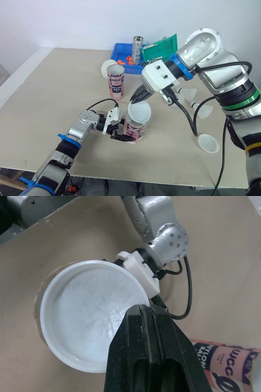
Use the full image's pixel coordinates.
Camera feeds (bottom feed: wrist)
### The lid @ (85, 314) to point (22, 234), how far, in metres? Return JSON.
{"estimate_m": 0.204}

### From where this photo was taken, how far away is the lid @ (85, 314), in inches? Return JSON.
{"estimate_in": 4.2}

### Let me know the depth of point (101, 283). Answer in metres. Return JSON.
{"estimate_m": 0.104}

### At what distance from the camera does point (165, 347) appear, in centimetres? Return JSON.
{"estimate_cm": 5.9}

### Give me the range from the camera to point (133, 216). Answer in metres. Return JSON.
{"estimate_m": 0.230}

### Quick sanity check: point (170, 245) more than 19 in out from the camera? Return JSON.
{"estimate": false}

